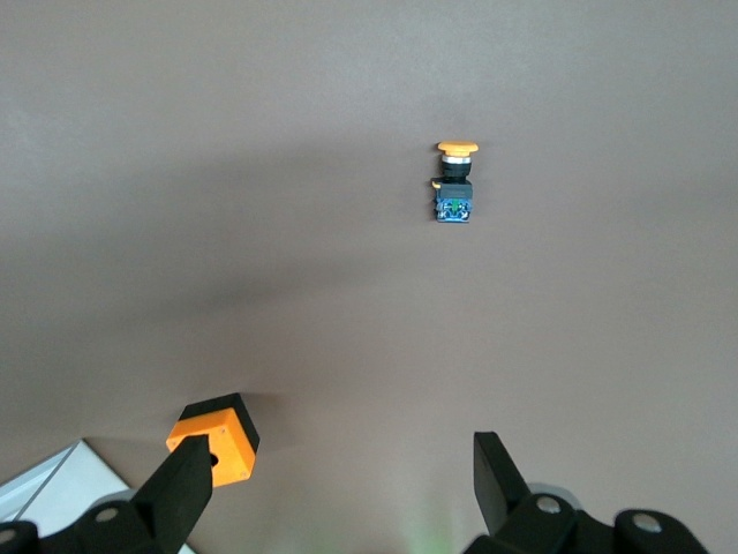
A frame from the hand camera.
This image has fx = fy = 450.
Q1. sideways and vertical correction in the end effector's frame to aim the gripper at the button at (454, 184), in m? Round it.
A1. right 0.10, up 0.12

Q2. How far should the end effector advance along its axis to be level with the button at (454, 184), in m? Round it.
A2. 0.30

